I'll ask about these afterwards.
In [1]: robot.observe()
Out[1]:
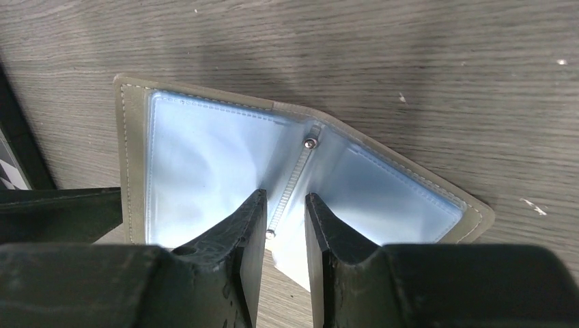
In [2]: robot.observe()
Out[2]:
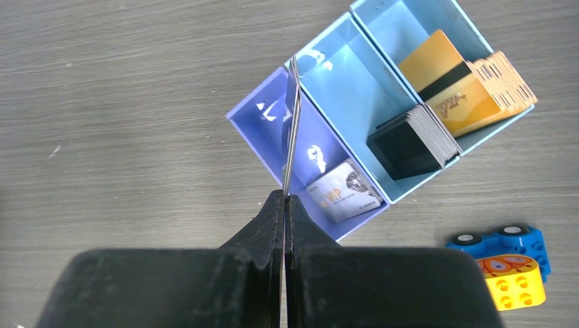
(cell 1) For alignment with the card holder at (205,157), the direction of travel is left.
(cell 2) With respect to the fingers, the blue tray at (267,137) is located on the left.
